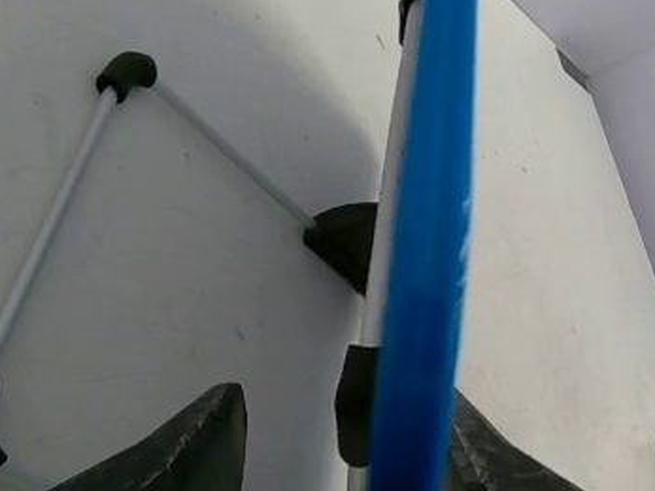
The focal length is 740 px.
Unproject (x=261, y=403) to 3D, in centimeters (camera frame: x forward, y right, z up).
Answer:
(26.0, -2.3, -5.6)

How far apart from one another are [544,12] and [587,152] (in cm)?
16.1

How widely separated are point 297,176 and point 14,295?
0.16m

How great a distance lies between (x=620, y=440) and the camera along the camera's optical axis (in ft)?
1.87

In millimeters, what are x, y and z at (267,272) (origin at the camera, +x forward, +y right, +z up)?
(290, -23, -11)

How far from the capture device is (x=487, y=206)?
1.690ft

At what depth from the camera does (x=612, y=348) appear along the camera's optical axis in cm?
64.0

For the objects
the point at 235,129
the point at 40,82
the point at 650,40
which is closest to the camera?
the point at 40,82

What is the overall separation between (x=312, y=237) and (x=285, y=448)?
3.74 inches

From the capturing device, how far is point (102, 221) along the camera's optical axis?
0.23m

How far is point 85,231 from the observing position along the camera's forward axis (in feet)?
0.74

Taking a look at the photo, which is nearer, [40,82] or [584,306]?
[40,82]

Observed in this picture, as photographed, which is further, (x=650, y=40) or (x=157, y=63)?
(x=650, y=40)

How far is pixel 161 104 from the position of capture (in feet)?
0.91

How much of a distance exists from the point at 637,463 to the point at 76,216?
1.703 ft

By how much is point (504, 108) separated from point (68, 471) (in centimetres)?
52.2

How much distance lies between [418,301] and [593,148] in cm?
88.1

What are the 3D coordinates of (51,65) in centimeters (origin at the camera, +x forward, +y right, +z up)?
(24.2, -8.6, 5.6)

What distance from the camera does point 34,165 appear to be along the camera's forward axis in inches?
8.72

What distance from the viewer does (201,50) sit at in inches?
12.20

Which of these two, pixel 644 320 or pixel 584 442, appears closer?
pixel 584 442

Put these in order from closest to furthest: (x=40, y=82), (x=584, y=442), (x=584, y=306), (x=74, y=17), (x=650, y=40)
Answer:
(x=40, y=82)
(x=74, y=17)
(x=584, y=442)
(x=584, y=306)
(x=650, y=40)

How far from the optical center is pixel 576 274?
0.63 meters
